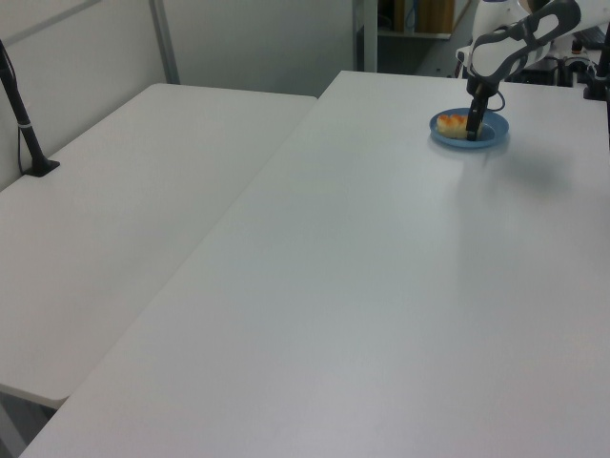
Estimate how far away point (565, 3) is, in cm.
104.4
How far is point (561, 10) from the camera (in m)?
1.051
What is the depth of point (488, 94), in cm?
138.8
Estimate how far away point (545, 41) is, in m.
1.098
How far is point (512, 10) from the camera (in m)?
1.233
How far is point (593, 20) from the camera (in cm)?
104.6
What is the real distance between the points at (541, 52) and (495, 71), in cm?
12.4
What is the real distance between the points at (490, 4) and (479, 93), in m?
0.213
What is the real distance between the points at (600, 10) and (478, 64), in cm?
25.1
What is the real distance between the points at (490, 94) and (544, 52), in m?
0.175
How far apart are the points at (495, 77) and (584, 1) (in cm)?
22.7
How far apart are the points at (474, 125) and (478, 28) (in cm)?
24.1
